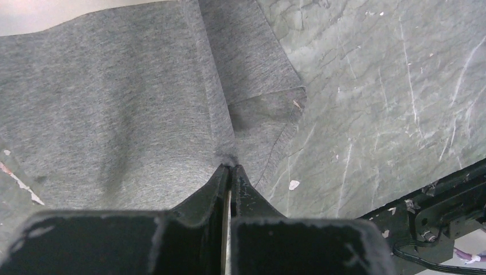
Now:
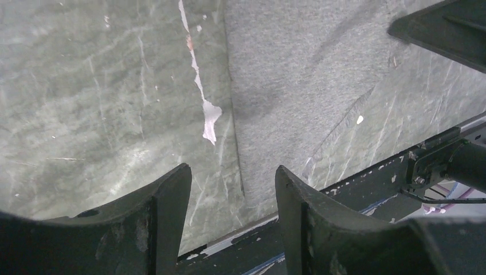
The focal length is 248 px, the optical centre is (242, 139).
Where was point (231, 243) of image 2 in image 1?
out of view
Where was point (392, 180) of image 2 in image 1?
[384, 235]
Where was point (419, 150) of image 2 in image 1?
[423, 197]
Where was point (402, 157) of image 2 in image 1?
[393, 209]
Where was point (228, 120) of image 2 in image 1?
hidden
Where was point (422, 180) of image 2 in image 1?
[433, 236]
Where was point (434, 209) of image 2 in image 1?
[480, 259]
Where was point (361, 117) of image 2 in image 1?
[295, 181]
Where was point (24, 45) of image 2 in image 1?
out of view
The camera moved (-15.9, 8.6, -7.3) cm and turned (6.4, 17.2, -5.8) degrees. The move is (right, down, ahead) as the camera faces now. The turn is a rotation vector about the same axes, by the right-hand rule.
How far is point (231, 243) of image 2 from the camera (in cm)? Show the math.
In image 1: out of view, so can't triangulate
Depth ≈ 26.1 cm
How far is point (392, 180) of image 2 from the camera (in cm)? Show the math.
In image 1: (384, 235)
Lens distortion: small
Corrected for the turn = (384, 235) rotated by (-6.4, -17.2, 5.8) degrees = (291, 265)
Disparity in x = 291 - 392 = -101 px
Pixels from centre = 291 - 242 = 49 px
Depth = (focal length · move right - pixels from centre · move ahead) / disparity = (248 · (-15.9) - 49 · (-7.3)) / (-101) = (-3943.2 - (-357.7)) / (-101) = -3585.5 / (-101) = 35.5 cm
